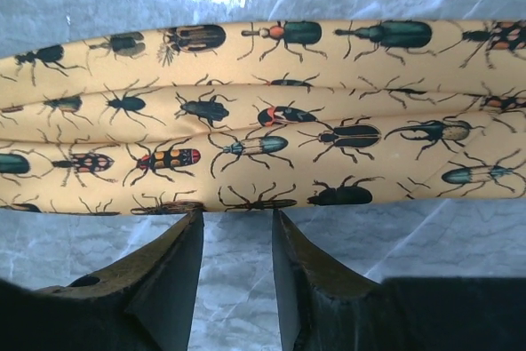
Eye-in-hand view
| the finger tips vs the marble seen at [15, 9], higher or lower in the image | lower |
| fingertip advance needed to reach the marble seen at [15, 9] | 0.061 metres |
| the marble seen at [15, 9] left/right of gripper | left |
